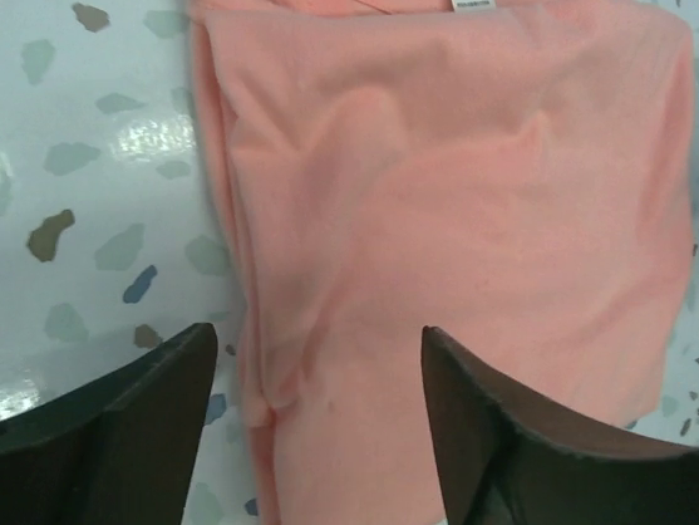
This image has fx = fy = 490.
1. Depth of the spot at pixel (216, 509) from the viewer? No need to be exact.
About 201 mm
2. What's the as-the-crow-flies distance from the spot at pixel (137, 245) to the spot at pixel (402, 104)? No need to be exact.
About 112 mm
3. Distance of the spot at pixel (272, 486) relative to the spot at pixel (178, 393)? No need to be exact.
About 103 mm
4. How far does the spot at pixel (240, 273) lie from the point of view of this shot? No need to be exact.
About 191 mm
5. Work out how far the spot at pixel (240, 273) is from the spot at pixel (216, 509). No need to be exact.
About 99 mm
6. Is the spot at pixel (178, 393) less than 80 mm away from where the picture was taken? Reply YES or NO.
NO
7. Which one is more in the foreground, the spot at pixel (43, 253) or the spot at pixel (272, 486)?
The spot at pixel (43, 253)
